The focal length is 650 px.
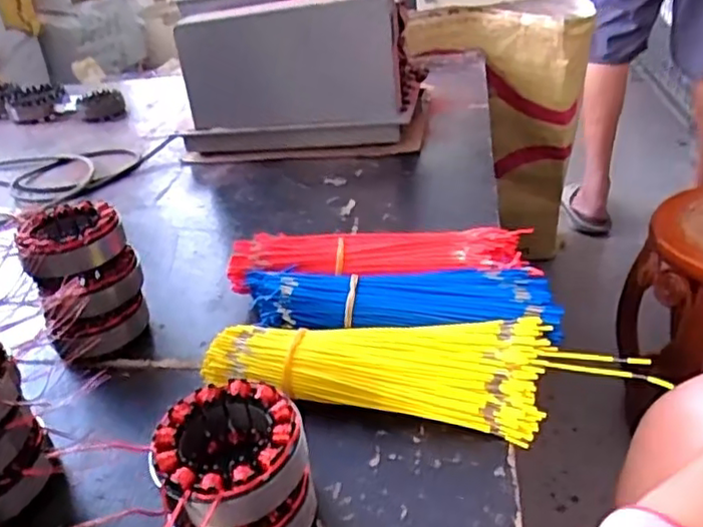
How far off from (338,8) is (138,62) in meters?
2.143

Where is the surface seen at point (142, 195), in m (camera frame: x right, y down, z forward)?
(-0.284, -0.092, 0.872)

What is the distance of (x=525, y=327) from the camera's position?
19.24 inches

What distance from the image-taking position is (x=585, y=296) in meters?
1.503

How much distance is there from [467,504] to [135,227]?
1.751ft

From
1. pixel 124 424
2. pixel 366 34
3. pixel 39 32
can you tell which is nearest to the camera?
pixel 124 424

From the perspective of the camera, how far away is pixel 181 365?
0.550 meters

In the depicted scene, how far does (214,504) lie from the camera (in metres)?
0.342

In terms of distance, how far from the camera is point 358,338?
49.5cm

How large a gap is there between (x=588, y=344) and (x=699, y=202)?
511mm

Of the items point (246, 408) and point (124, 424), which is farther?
point (124, 424)

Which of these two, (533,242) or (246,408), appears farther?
(533,242)

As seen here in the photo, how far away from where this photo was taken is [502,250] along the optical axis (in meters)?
0.581

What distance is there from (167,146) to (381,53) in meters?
0.363

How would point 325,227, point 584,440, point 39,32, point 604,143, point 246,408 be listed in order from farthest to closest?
point 39,32, point 604,143, point 584,440, point 325,227, point 246,408

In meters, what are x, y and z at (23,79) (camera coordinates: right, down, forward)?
(-1.031, -0.578, 1.982)

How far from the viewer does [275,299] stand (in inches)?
20.76

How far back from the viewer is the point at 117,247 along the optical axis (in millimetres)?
553

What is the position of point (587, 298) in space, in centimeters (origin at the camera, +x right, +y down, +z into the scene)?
(52.5, 7.6, 149.4)

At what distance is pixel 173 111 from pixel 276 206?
0.446 m

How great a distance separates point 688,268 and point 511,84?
566 mm

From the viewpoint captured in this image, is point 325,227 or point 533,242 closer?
point 325,227

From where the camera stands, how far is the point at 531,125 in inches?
51.95
